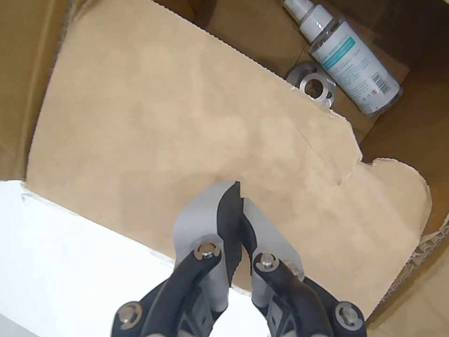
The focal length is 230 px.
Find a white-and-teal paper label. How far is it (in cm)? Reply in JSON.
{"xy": [355, 73], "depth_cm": 20.1}
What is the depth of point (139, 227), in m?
0.126
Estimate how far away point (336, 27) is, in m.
0.195
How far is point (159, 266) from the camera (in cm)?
33.2
